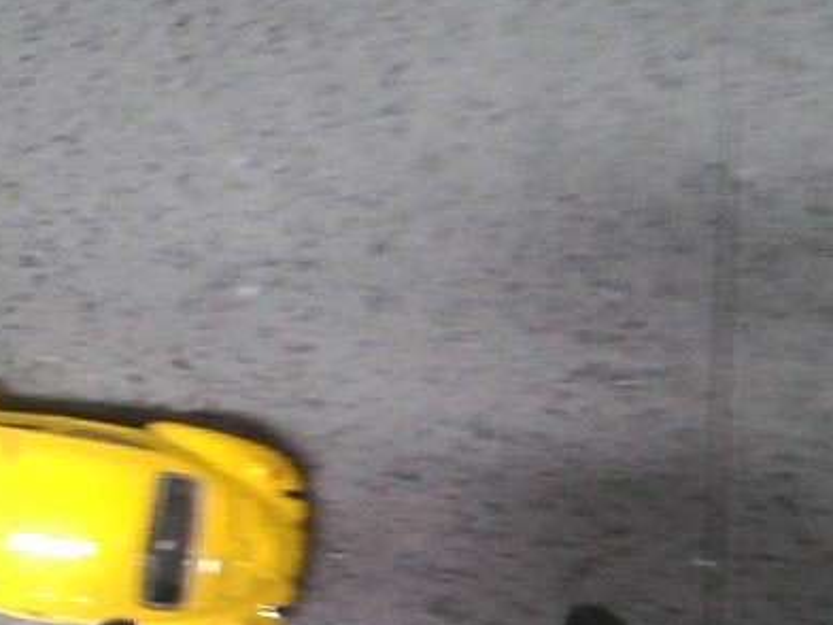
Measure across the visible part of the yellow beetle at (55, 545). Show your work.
Actual size ≈ 4.1 cm
Endpoints: (43, 620), (78, 419)
Size in the image = sqrt((78 - 43)^2 + (620 - 419)^2) = 204 px
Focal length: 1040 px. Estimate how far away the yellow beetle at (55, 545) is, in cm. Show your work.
Distance from the camera = focal length * actual size / size in the image = 1040 * 4.1 / 204 = 20.9 cm
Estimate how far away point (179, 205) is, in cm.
24.6
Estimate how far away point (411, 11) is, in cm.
24.5
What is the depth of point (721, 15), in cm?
23.6
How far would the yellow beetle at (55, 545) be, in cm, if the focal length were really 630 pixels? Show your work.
Distance from the camera = focal length * actual size / size in the image = 630 * 4.1 / 204 = 12.7 cm
